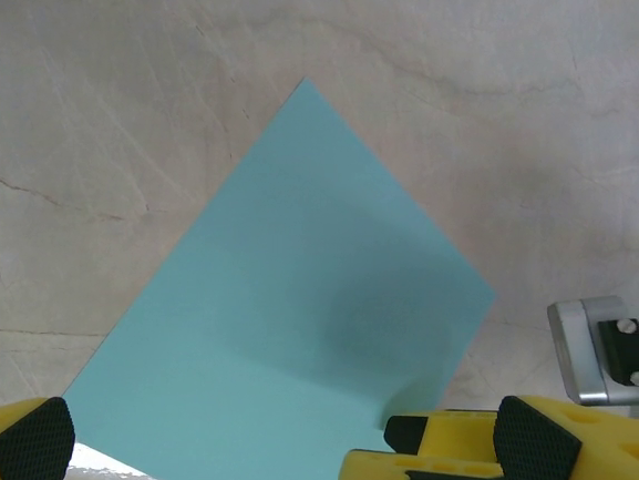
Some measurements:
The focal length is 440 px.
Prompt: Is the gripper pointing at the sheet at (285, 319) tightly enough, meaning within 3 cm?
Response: Nope

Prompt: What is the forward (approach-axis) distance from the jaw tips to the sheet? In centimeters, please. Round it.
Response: 11 cm in the pointing direction.

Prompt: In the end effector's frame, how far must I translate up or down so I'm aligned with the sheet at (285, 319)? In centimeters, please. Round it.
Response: The gripper should go 5 cm down.

